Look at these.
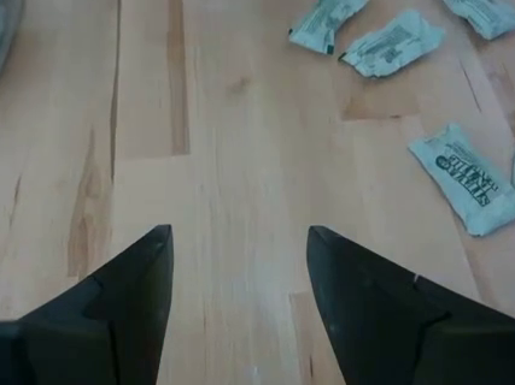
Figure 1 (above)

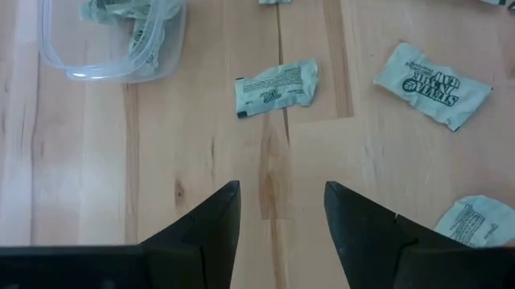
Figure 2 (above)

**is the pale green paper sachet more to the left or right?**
right

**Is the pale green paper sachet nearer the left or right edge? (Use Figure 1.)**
right

